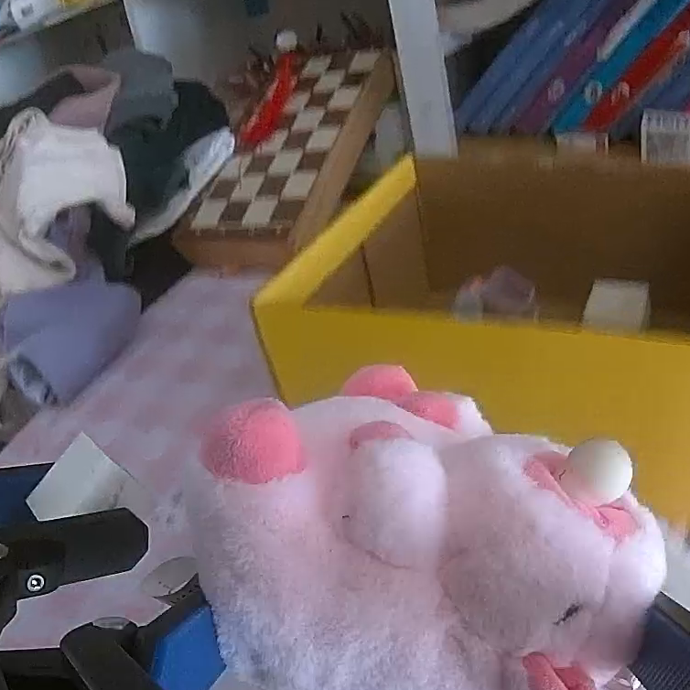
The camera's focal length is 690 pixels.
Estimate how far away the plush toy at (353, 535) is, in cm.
12.2
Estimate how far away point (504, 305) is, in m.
0.455
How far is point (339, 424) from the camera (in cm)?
12.5
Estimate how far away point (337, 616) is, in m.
0.114
